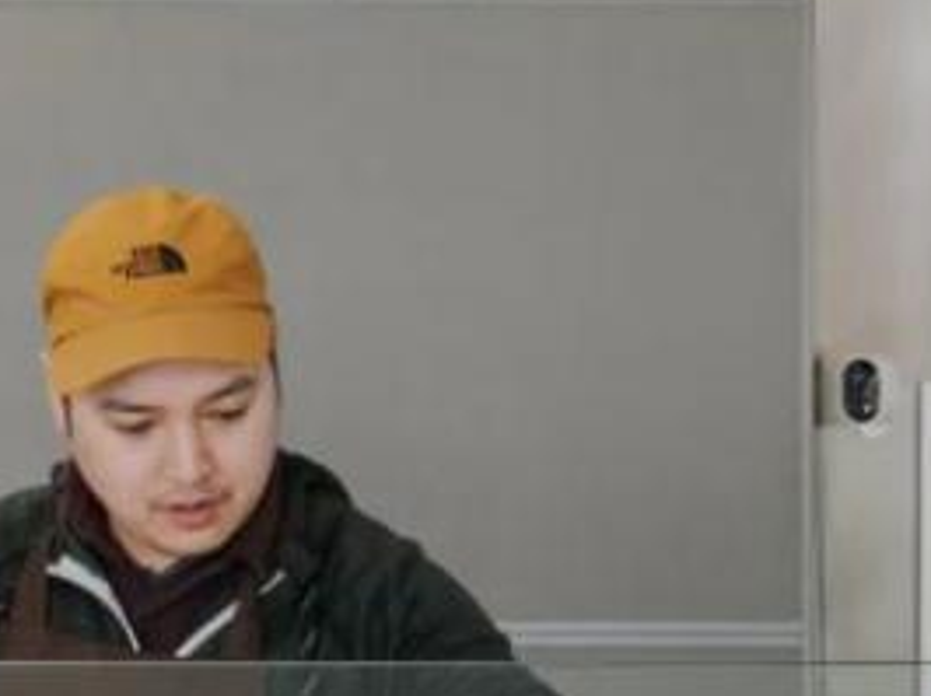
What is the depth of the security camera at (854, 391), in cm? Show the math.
Edge pixels: (814, 377), (904, 377)
Real size: about 11.8 cm
Size in the image = 904 - 814 = 90 px
Focal length: about 2540 px
Distance from the camera = focal length * real size / size in the image = 2540 * 11.8 / 90 = 333.0 cm
